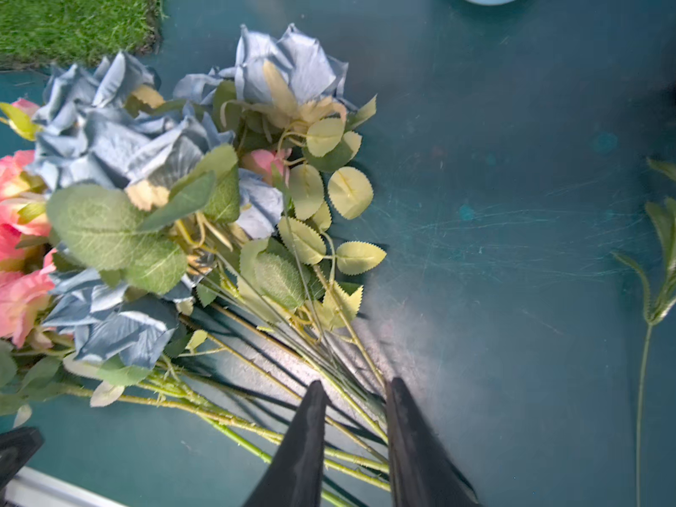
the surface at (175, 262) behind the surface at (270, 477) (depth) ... 9.2cm.
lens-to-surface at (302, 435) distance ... 7.9cm.
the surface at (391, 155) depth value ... 24.7cm.
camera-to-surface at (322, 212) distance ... 25.4cm.
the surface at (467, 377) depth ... 24.1cm.
